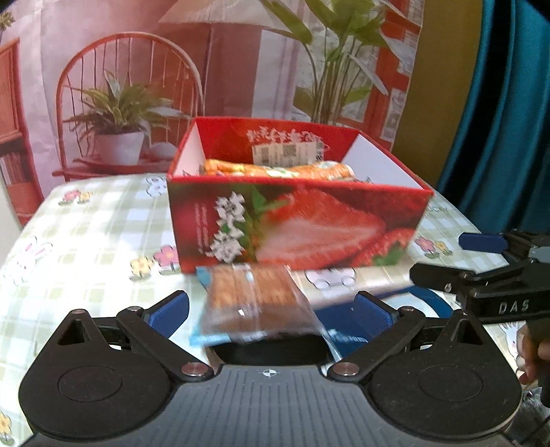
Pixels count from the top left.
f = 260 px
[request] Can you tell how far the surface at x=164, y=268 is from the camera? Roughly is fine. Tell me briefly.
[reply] About 30 cm.
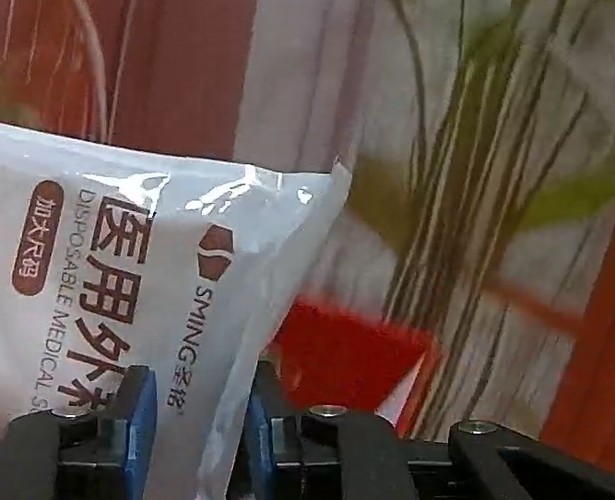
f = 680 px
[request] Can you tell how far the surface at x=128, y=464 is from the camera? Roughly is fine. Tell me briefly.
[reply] About 9 cm.
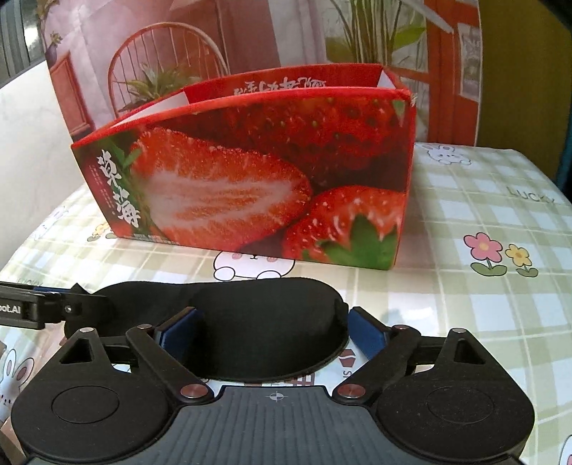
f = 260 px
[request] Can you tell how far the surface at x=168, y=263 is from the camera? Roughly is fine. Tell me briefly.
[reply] About 24 cm.
